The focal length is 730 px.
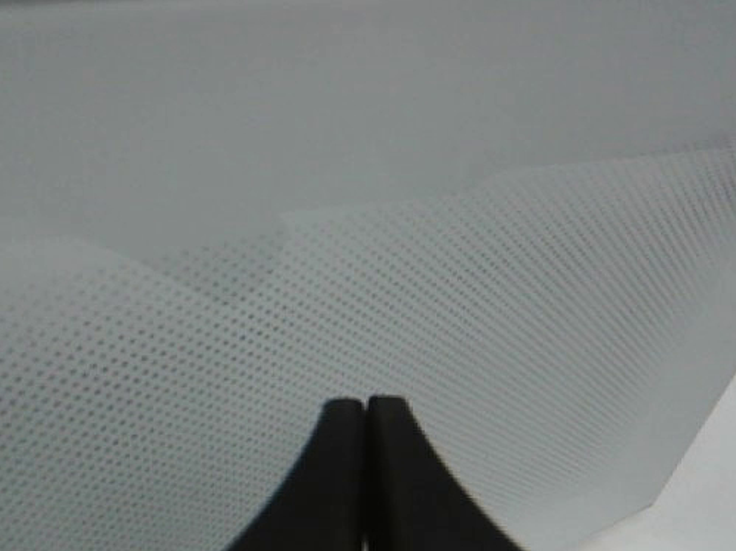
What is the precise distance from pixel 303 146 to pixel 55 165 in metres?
0.046

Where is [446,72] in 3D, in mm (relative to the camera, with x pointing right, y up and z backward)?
(17, 43, -153)

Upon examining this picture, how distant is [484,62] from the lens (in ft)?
0.514

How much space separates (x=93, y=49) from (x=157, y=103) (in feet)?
0.045

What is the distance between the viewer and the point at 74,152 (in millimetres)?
127

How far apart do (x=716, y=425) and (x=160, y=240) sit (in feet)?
1.116

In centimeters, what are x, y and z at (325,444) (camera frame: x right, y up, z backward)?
(-0.6, -2.3, -10.0)

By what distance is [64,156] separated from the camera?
126 mm

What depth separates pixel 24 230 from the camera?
0.130m

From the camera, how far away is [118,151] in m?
0.130

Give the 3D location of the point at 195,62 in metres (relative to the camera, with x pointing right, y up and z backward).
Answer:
(-0.030, 0.038, -0.128)

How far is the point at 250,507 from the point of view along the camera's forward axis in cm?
19.6

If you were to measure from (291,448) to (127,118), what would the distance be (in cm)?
9.9

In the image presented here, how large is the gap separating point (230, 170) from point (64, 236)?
3.3cm

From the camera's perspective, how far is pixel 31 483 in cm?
15.7

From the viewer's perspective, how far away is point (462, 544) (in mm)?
77

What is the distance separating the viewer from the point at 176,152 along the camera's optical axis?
0.443ft
